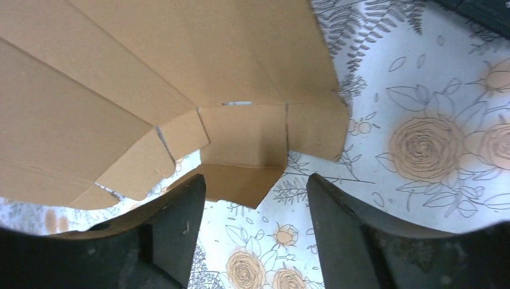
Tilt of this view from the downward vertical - 30 degrees
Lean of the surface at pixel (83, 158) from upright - 15 degrees
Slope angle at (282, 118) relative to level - 11 degrees
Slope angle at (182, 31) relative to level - 61 degrees
